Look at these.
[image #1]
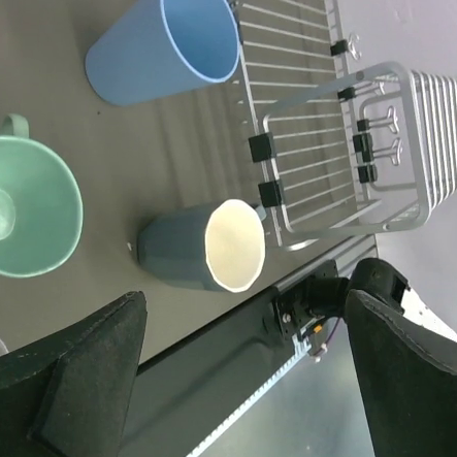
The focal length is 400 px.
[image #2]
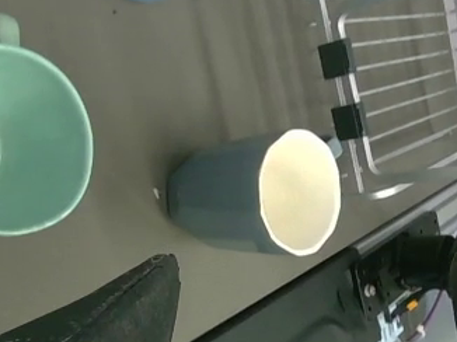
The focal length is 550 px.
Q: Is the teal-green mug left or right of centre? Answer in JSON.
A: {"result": "left"}
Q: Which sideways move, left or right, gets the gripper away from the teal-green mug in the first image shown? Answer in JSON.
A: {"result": "right"}
